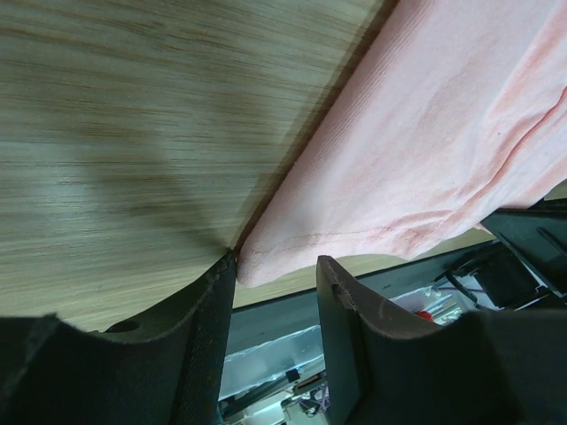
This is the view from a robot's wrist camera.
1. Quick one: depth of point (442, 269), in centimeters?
Around 41.9cm
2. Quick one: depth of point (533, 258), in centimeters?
Around 25.3cm
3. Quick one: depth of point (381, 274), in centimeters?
Around 30.8cm
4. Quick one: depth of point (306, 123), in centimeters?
Around 9.6cm
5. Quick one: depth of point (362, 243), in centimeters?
Around 17.3cm
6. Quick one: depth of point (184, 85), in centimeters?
Around 7.0cm
